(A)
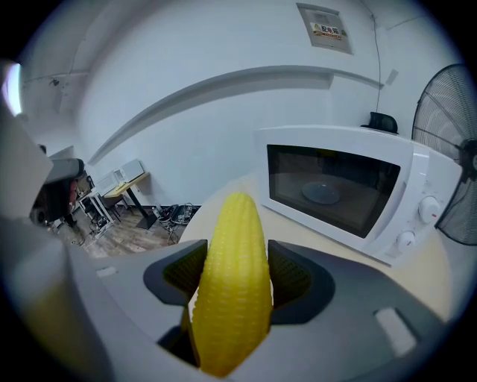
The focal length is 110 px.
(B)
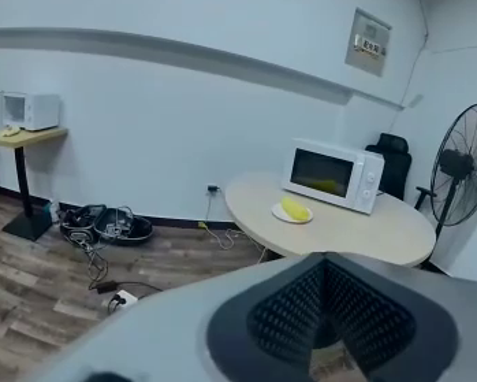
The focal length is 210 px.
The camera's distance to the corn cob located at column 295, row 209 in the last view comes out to 28 inches.
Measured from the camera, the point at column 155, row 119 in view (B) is 64 inches away.
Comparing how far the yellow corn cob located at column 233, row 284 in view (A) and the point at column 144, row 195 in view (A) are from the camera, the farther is the point at column 144, row 195 in view (A).
